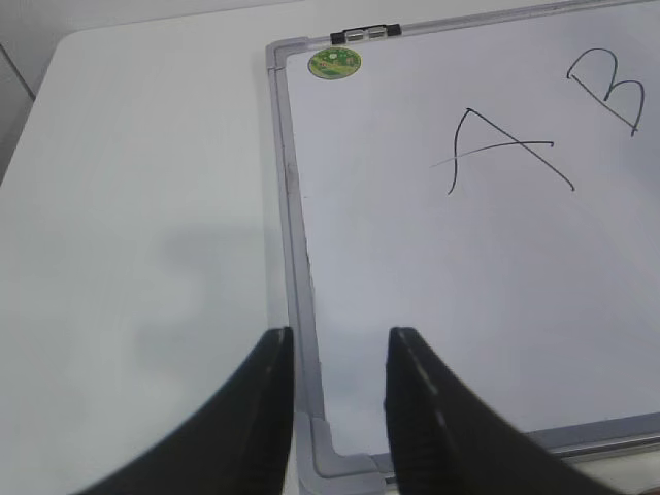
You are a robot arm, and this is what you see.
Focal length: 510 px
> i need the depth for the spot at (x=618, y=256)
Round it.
39 cm
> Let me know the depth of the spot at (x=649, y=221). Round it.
41 cm
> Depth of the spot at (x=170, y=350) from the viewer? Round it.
37 cm
